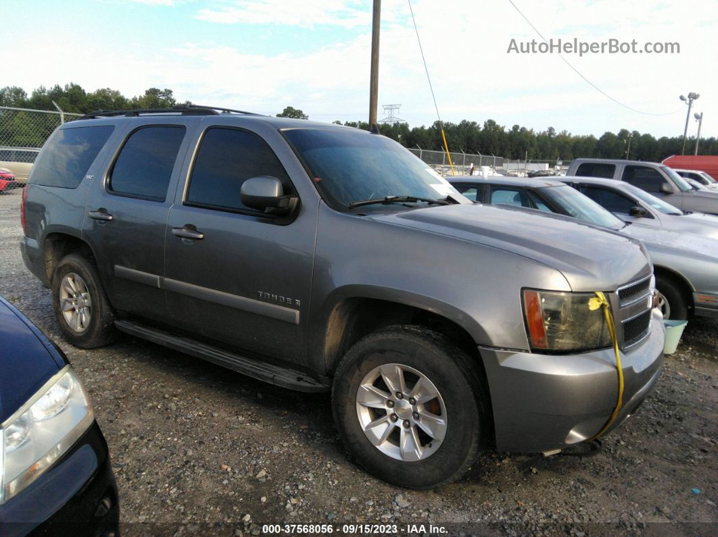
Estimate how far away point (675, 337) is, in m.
4.422
